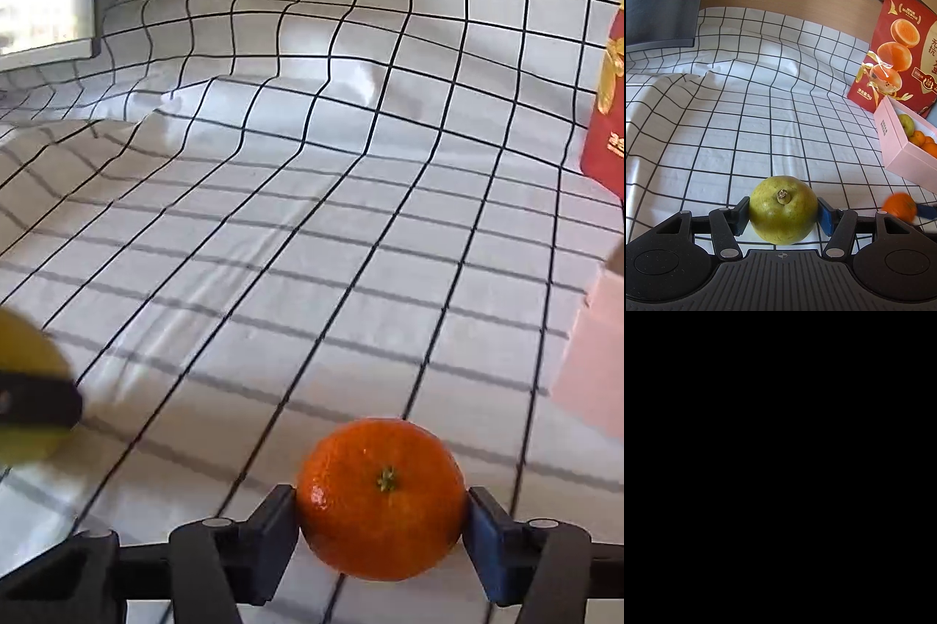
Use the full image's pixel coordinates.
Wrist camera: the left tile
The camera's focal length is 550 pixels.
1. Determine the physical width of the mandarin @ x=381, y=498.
About 4.0 centimeters.
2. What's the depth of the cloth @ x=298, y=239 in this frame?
About 29.7 centimeters.
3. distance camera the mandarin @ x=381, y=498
About 12.0 centimeters.
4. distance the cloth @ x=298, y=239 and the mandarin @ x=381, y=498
About 20.8 centimeters.
